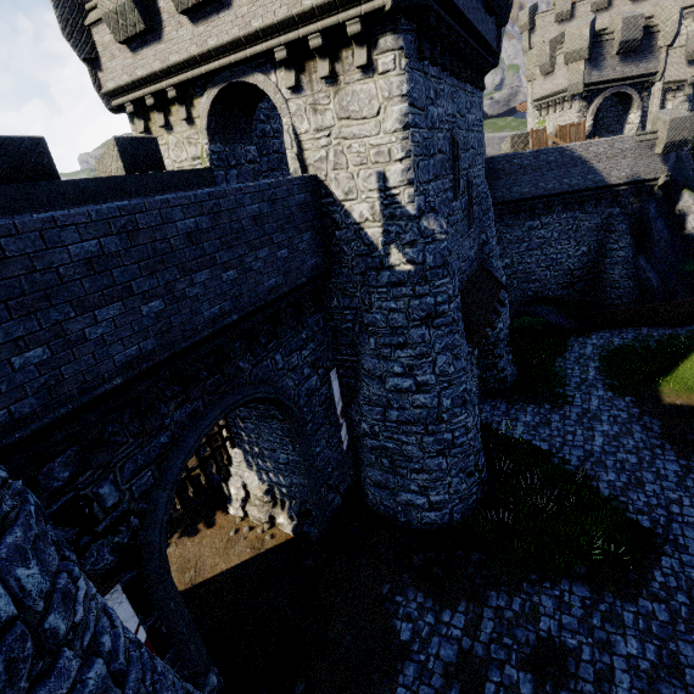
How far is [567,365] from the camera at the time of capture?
67.1ft

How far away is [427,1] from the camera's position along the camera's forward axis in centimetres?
784

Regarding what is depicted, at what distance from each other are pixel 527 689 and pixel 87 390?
1079 cm

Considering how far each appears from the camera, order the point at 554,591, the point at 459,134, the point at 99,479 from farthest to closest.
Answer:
the point at 459,134 → the point at 554,591 → the point at 99,479

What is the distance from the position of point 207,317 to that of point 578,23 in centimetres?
2985

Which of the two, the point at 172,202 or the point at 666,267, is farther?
the point at 666,267

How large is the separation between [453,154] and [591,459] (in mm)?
11784

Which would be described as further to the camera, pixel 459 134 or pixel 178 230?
pixel 459 134

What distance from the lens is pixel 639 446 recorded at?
47.9ft

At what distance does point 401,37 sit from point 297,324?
721cm

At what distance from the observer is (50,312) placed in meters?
5.21

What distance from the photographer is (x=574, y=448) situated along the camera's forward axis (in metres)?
15.0

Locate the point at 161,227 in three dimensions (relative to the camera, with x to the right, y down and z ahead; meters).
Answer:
(-3.16, -2.05, 6.54)

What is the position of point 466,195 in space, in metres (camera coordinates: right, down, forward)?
(4.47, -5.67, 14.36)

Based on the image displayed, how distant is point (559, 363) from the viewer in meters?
20.8

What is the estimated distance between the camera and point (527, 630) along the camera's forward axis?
9841mm

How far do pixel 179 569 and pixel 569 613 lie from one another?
11.6 meters

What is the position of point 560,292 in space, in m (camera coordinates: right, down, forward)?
(14.28, -3.66, 26.04)

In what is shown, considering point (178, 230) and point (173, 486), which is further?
point (173, 486)

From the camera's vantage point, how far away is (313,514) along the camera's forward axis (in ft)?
41.9

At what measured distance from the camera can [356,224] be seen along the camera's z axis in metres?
10.7

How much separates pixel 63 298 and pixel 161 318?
154cm

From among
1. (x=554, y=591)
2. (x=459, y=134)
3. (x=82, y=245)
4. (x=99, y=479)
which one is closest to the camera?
(x=82, y=245)
